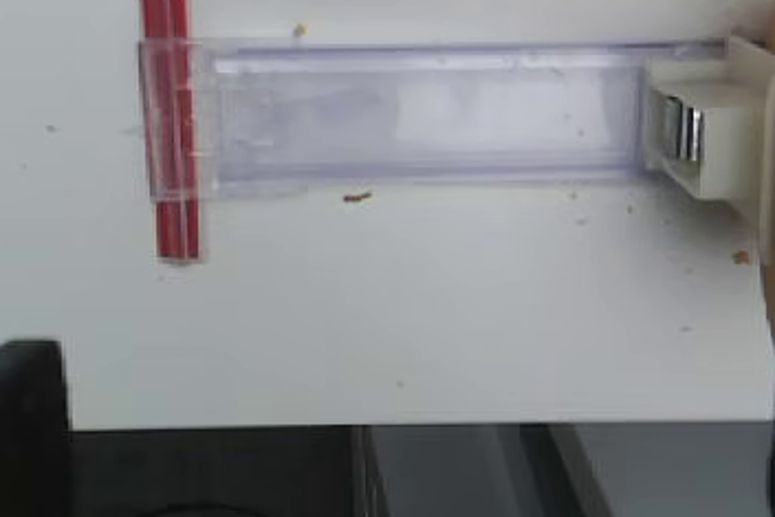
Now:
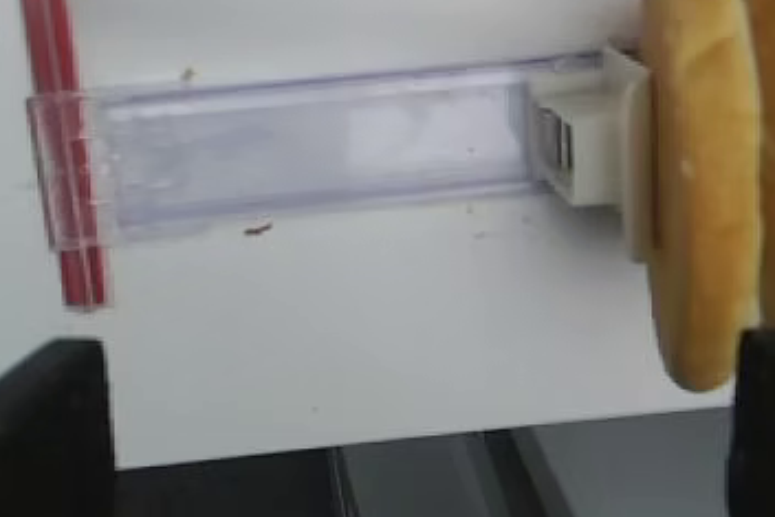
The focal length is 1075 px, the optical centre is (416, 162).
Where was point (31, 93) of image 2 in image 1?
[142, 37]
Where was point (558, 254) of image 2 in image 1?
[658, 247]
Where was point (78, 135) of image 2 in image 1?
[185, 84]
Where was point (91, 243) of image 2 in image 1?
[190, 195]
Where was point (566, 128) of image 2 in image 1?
[694, 117]
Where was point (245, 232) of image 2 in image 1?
[344, 198]
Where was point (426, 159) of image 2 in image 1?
[533, 139]
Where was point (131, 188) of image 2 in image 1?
[233, 143]
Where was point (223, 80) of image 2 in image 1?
[335, 41]
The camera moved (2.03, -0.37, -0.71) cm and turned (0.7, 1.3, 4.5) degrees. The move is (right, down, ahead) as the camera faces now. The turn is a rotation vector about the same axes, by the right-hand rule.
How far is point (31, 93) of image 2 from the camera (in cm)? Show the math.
Same point in image 1: (142, 37)
Lens distortion: small
Without the rotation = (142, 37) rotated by (-0.7, -1.3, -4.5) degrees = (108, 72)
Parallax in x = 108 - 31 = 77 px
Pixels from centre = 108 - 416 = -308 px
Depth = (focal length * move right - pixels from centre * move ahead) / parallax = (1075 * 2.03 - (-308) * (-0.71)) / 77 = (2182.25 - 218.68) / 77 = 1963.57 / 77 = 25.5 cm
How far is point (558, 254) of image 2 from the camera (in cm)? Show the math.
Same point in image 1: (658, 247)
Lens distortion: small
Without the rotation = (658, 247) rotated by (-0.7, -1.3, -4.5) degrees = (639, 242)
Parallax in x = 639 - 558 = 81 px
Pixels from centre = 639 - 416 = 223 px
Depth = (focal length * move right - pixels from centre * move ahead) / parallax = (1075 * 2.03 - 223 * (-0.71)) / 81 = (2182.25 - (-158.33)) / 81 = 2340.58 / 81 = 28.9 cm
